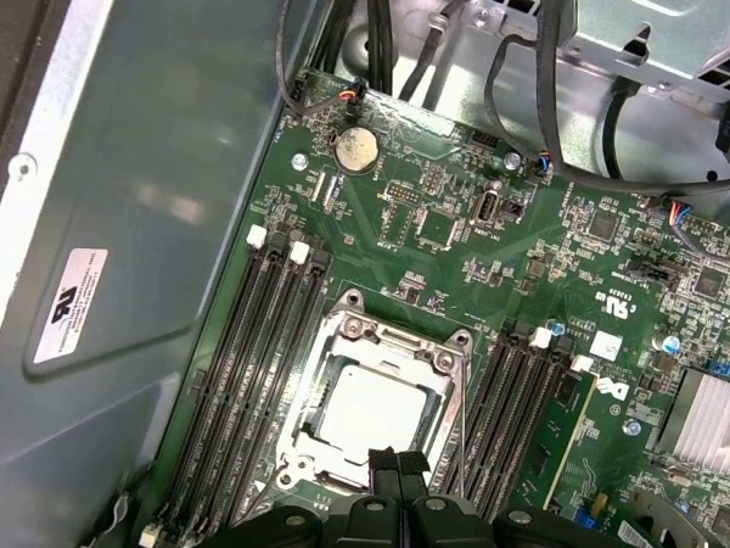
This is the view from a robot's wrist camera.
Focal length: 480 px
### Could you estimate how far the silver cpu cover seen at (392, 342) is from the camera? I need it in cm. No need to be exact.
22

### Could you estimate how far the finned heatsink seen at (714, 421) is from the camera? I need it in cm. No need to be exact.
22

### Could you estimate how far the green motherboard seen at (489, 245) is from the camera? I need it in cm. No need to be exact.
23

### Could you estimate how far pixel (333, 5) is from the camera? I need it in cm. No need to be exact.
24

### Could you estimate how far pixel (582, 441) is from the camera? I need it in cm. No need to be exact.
23

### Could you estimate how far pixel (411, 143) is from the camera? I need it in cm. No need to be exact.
23

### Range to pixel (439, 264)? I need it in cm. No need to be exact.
23

